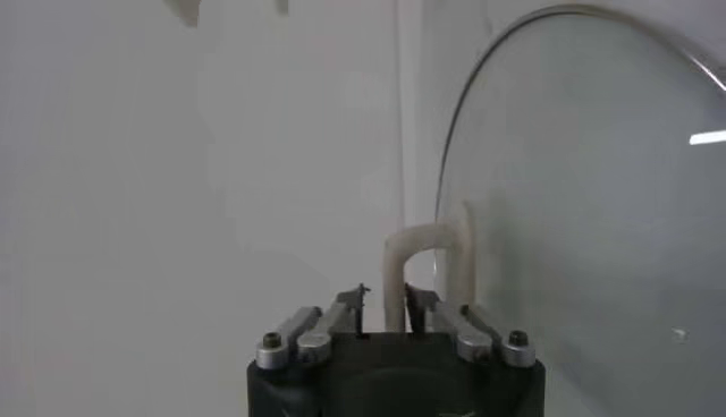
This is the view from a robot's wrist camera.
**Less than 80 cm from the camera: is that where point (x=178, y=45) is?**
Yes

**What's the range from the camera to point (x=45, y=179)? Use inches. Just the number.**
19.3

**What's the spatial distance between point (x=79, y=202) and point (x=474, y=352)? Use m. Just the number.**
0.555

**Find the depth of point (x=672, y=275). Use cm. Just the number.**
10.8

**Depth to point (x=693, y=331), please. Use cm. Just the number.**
10.2

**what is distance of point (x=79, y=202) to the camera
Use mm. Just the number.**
497

